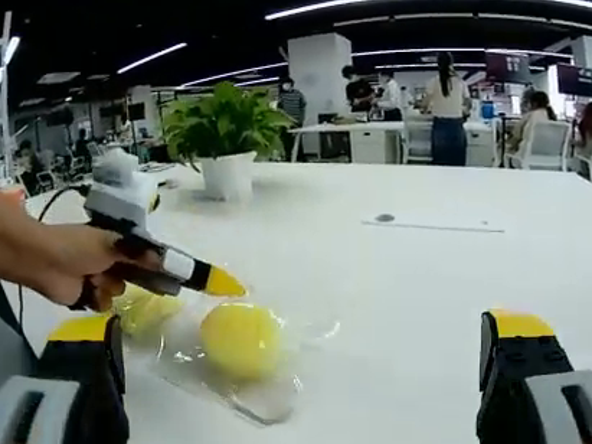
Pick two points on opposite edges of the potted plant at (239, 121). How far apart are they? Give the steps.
True span ≈ 25.7 cm
Edge pixels: (200, 163), (264, 95)
Span in the image = √((264 - 200)² + (163 - 95)²) = 93 px
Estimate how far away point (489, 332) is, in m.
0.09
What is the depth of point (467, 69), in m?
5.25
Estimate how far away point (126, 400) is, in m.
0.19
